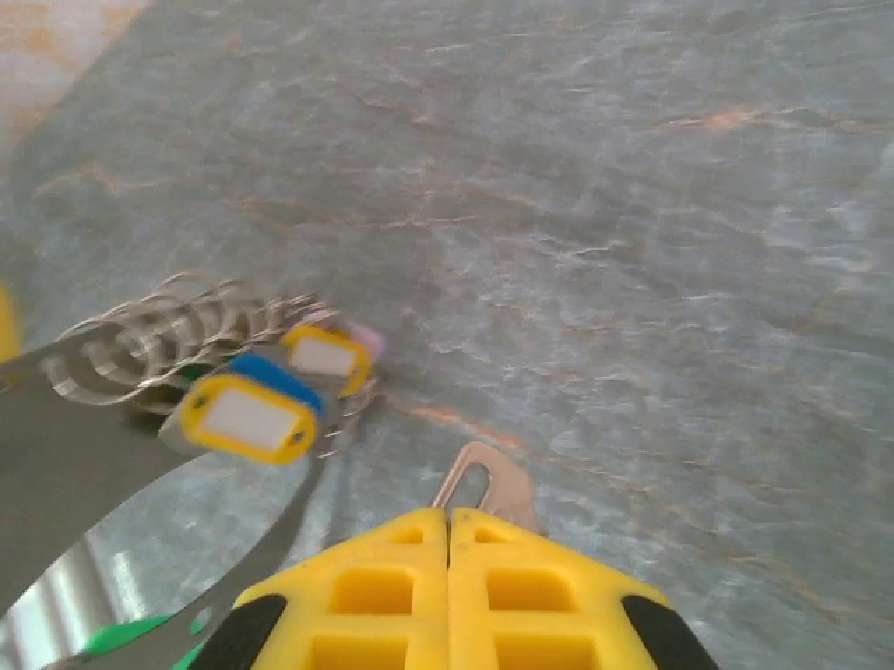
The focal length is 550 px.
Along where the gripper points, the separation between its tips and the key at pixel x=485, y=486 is 10.2cm.
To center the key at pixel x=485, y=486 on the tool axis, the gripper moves 1.3cm to the right and 8.0cm down.
